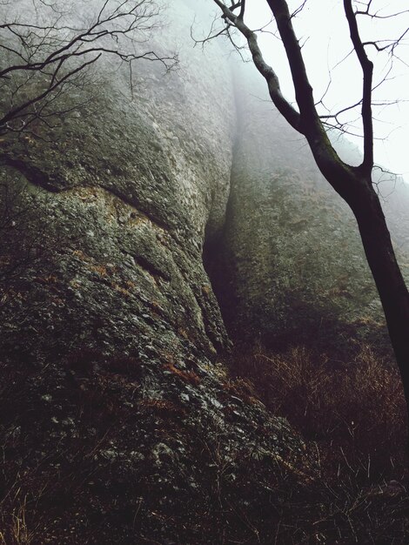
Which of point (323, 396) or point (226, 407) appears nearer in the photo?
point (226, 407)

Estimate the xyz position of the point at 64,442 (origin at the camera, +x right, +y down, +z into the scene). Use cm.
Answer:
(-124, 151, 293)

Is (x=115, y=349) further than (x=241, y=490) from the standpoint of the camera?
Yes

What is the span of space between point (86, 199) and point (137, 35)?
42.0 ft

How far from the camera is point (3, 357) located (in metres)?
3.56

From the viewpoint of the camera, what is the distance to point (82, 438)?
300cm

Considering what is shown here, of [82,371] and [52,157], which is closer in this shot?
[82,371]

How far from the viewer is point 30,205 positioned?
6.08 meters

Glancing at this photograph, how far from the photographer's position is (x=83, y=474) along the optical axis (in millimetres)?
2674

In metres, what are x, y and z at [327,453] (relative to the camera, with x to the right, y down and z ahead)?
(1.48, 2.17, 3.96)

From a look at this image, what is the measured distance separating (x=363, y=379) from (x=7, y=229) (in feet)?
22.0

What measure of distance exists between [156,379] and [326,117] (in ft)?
14.0

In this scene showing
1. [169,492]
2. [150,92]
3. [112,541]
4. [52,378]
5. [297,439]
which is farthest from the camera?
[150,92]

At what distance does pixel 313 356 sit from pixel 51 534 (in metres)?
6.84

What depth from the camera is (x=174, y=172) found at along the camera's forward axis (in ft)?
33.6

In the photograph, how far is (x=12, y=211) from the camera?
559 centimetres

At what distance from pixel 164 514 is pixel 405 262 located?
39.1 feet

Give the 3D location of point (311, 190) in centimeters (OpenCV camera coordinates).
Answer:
(454, -348, 1394)

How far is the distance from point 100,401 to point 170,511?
1.25m

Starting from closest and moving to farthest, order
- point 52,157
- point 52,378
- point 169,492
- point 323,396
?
1. point 169,492
2. point 52,378
3. point 323,396
4. point 52,157

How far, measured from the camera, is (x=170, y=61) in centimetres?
1545

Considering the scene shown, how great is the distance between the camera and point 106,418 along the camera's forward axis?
3.28 meters

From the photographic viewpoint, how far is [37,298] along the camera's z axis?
177 inches
